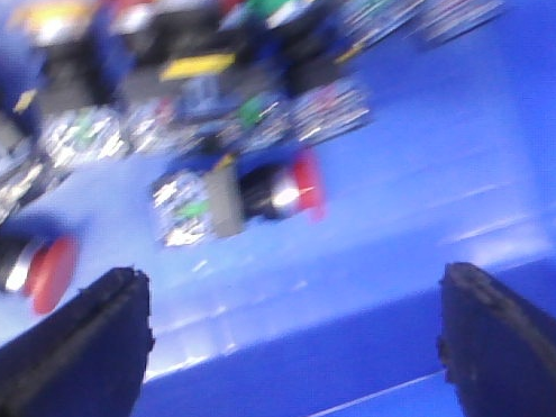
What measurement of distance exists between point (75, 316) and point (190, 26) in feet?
0.528

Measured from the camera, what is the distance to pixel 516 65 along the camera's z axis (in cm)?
27.1

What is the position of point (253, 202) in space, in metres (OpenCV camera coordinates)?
(-0.012, -0.003, 0.262)

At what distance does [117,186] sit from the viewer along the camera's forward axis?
0.885ft

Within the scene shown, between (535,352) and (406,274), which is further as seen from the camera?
(406,274)

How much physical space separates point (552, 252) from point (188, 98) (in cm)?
20.4

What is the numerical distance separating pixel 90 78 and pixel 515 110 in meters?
0.206

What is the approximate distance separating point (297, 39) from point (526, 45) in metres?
0.113

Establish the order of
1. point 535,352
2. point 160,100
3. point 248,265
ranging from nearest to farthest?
point 535,352, point 160,100, point 248,265

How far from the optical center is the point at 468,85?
279 mm

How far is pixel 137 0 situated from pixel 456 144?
169mm

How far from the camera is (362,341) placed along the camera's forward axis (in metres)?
0.295

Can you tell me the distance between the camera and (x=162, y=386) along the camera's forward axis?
0.947ft

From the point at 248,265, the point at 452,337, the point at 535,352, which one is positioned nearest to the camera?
the point at 535,352

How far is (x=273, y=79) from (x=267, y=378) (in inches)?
6.00

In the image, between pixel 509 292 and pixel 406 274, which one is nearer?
pixel 509 292

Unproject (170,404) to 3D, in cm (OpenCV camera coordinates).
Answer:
(-5.4, 9.8, 28.7)

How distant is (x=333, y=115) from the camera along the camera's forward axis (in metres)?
0.243

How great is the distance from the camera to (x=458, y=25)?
0.245 m

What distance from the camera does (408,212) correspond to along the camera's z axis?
287 mm

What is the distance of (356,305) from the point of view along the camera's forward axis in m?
0.296

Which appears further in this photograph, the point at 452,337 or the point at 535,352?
the point at 452,337

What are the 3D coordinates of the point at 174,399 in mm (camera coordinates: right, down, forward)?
(-52, 96, 287)
